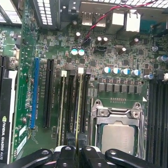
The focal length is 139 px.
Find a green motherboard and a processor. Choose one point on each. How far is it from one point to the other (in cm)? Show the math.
Green motherboard: at (119, 52), depth ≈ 18.9 cm
Processor: at (116, 138), depth ≈ 18.3 cm
Difference across the image ≈ 11.5 cm
Depth difference = 18.9 − 18.3 = 0.6 cm
Distance = √(difference across the image² + depth difference²) = √(11.5² + 0.6²) = 11.5 cm
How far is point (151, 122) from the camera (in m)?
0.19
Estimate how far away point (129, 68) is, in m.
0.19
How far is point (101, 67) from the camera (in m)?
0.19
